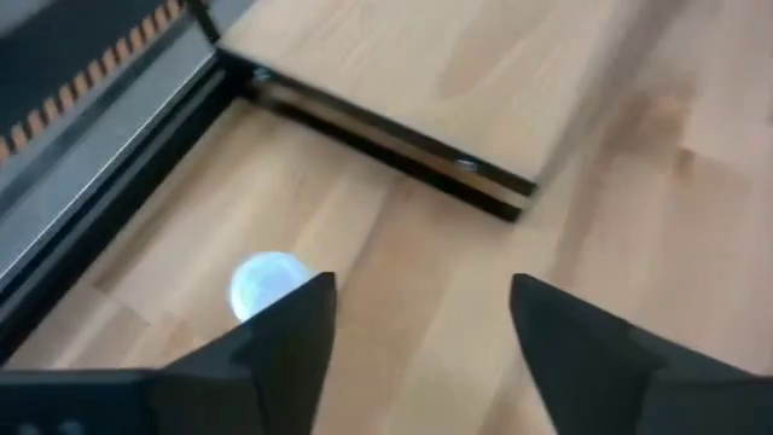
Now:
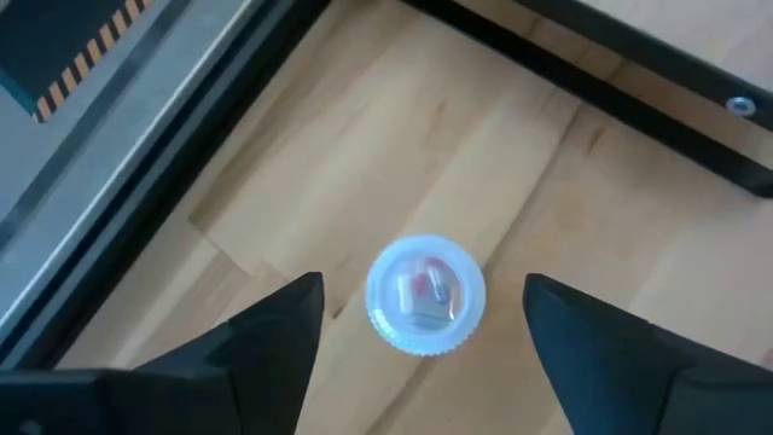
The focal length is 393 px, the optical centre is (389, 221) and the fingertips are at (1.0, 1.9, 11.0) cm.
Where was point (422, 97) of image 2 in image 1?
[288, 177]
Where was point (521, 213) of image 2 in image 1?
[362, 251]
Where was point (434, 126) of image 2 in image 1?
[296, 197]
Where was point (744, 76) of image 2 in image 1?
[463, 148]
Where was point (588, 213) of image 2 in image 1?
[407, 246]
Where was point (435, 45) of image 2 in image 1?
[299, 139]
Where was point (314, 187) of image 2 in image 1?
[206, 248]
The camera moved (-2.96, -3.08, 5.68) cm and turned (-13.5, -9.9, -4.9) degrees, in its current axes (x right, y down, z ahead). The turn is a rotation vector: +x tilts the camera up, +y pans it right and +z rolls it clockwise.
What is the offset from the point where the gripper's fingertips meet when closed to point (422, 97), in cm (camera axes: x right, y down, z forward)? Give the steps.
In image 1: (288, 177)
Lens distortion: small
Corrected for the turn = (288, 177) rotated by (13.5, 9.9, 4.9) degrees = (363, 75)
Shift in x = 363 - 422 = -59 px
Pixels from centre = 363 - 389 = -26 px
Depth = (focal length * move right - pixels from centre * move ahead) / shift = (393 * (-2.96) - (-26) * 5.68) / (-59) = (-1163.28 - (-147.68)) / (-59) = -1015.6 / (-59) = 17.2 cm
Right of the camera = (x - centre x) * depth / focal length = (422 - 389) * 17.2 / 393 = 1.4 cm
Down from the camera = (y - centre y) * depth / focal length = (97 - 221) * 17.2 / 393 = -5.4 cm
Offset = (right, down, depth) - fingertips = (1.4, -5.4, 17.2) - (1.0, 1.9, 11.0) = (0.4, -7.3, 6.2) cm
Between the fingers? no
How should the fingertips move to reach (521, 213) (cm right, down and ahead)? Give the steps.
In image 1: (362, 251)
Lens distortion: small
Corrected for the turn = (362, 251) rotated by (13.5, 9.9, 4.9) degrees = (432, 158)
Shift in x = 432 - 521 = -89 px
Pixels from centre = 432 - 389 = 43 px
Depth = (focal length * move right - pixels from centre * move ahead) / shift = (393 * (-2.96) - 43 * 5.68) / (-89) = (-1163.28 - 244.24) / (-89) = -1407.52 / (-89) = 15.8 cm
Right of the camera = (x - centre x) * depth / focal length = (521 - 389) * 15.8 / 393 = 5.3 cm
Down from the camera = (y - centre y) * depth / focal length = (213 - 221) * 15.8 / 393 = -0.3 cm
Offset = (right, down, depth) - fingertips = (5.3, -0.3, 15.8) - (1.0, 1.9, 11.0) = (4.3, -2.2, 4.8) cm
Between the fingers? no
